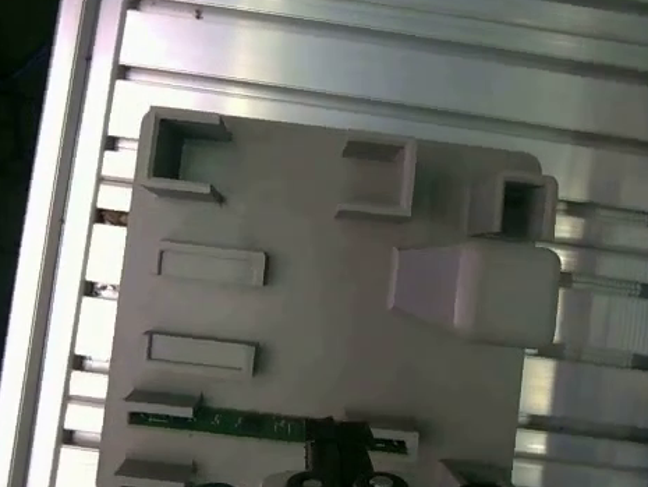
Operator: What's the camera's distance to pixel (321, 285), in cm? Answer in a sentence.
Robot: Pixel (321, 285) is at a depth of 29.3 cm.
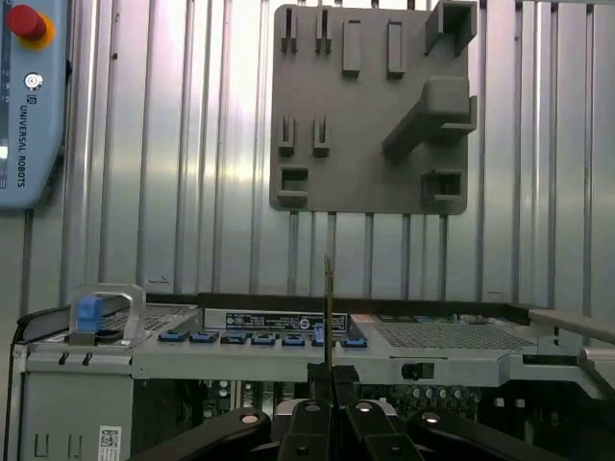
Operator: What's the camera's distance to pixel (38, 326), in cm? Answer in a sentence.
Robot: Pixel (38, 326) is at a depth of 23.7 cm.
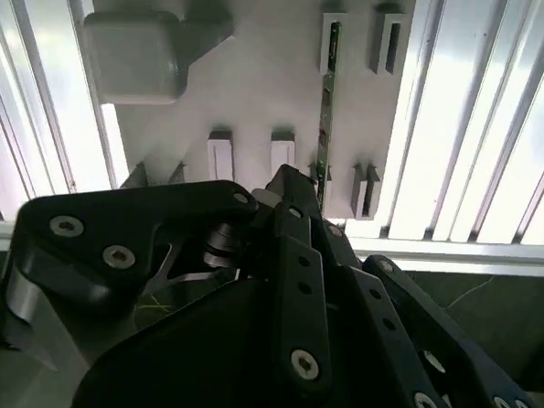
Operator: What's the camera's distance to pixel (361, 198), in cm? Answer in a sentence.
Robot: Pixel (361, 198) is at a depth of 27.4 cm.
